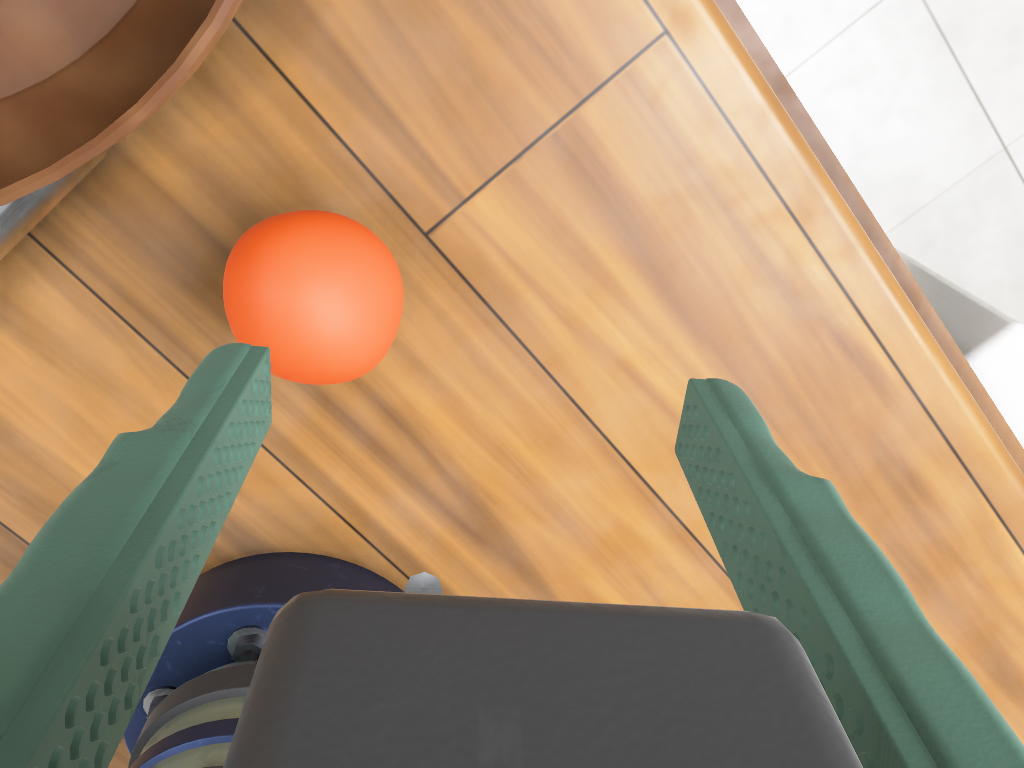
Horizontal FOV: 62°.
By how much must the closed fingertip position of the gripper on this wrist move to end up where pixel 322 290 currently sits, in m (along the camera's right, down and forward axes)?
(-0.063, -0.037, 0.142)

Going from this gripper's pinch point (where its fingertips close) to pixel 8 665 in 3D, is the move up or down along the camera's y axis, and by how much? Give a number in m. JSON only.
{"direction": "down", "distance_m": 0.024}

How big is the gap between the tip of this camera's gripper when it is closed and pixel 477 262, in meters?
0.247

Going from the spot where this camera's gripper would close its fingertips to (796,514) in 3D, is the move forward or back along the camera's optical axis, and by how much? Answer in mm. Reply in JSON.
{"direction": "back", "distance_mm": 46}

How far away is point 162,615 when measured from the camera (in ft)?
0.353

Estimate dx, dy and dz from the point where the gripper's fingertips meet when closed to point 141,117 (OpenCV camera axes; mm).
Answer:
(-121, -95, 123)

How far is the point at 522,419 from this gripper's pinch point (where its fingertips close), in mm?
276

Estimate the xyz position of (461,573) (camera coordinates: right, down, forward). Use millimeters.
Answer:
(-29, 108, 483)

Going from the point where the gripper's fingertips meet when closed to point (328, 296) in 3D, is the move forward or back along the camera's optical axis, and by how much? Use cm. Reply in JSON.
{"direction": "forward", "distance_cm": 14.3}

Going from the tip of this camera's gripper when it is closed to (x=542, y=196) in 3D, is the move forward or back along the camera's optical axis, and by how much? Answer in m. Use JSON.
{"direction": "forward", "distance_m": 0.227}

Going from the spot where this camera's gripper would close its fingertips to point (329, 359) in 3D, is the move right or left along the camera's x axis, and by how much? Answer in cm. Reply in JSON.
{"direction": "left", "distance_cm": 6.3}

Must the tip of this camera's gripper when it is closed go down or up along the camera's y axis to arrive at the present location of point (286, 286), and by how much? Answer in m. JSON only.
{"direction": "up", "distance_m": 0.039}

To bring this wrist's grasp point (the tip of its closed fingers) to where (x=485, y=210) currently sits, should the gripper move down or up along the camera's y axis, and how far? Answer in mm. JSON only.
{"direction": "up", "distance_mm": 84}

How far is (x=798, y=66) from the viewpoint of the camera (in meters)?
1.214

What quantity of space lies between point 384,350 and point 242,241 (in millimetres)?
68

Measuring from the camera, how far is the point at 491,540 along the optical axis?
0.474 m

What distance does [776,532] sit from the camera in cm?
11.9

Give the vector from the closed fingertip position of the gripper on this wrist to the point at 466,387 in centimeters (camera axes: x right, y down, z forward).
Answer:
(-1.7, -0.1, 26.6)

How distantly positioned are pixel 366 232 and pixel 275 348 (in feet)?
0.189

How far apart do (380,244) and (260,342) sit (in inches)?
2.37
